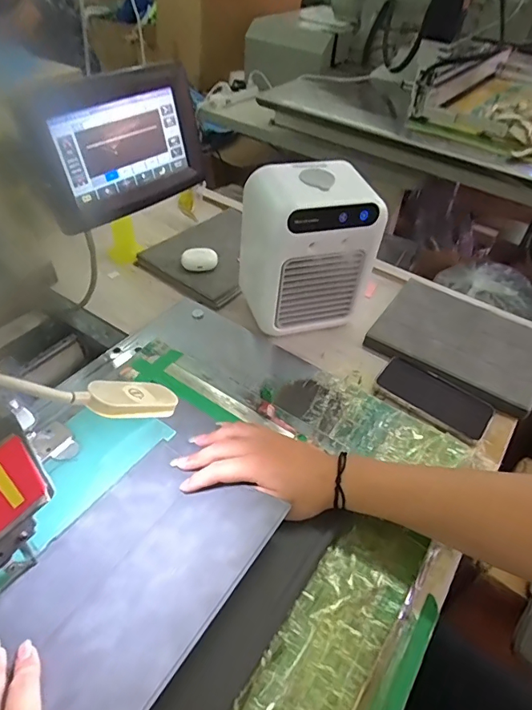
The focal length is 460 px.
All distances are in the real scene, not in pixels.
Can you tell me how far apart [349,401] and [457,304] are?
29.4 centimetres

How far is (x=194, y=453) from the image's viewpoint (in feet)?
1.644

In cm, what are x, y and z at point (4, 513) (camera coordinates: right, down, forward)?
(-17.2, 10.4, 30.2)

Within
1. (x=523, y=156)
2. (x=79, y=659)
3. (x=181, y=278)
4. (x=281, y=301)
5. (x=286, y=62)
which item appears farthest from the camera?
(x=286, y=62)

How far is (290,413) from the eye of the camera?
56.5cm

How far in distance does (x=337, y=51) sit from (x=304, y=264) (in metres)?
1.481

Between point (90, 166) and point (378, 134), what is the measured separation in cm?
100.5

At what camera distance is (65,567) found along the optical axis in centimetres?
42.3

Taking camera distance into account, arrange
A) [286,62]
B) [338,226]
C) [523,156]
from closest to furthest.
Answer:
[338,226]
[523,156]
[286,62]

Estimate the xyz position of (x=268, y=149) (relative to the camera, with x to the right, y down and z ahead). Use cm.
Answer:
(1.1, -81.4, 182.0)

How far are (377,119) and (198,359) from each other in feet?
3.298

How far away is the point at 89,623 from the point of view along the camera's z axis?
0.383 metres

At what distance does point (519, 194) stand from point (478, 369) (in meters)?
0.796

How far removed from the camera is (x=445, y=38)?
1229 mm

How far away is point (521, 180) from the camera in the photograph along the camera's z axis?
1145mm

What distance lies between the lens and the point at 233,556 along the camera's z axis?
397 millimetres

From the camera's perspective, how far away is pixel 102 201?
20.03 inches

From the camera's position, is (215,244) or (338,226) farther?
(215,244)

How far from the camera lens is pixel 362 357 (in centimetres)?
66.4

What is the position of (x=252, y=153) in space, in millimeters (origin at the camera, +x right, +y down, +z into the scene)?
(-54, -830, 1892)

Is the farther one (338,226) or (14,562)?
(338,226)

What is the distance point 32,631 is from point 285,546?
0.742 feet

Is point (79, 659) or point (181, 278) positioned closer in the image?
point (79, 659)
